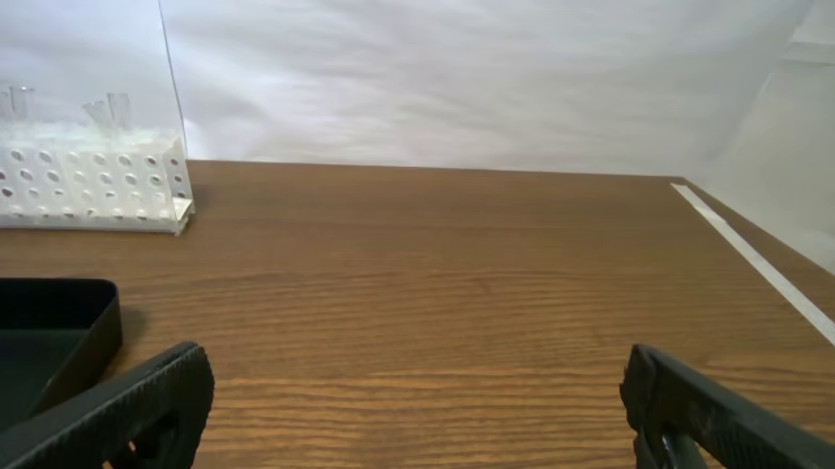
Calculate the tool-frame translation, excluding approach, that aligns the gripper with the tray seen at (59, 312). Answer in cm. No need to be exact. left by 26, down by 12
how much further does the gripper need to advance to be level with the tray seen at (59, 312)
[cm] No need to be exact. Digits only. 17
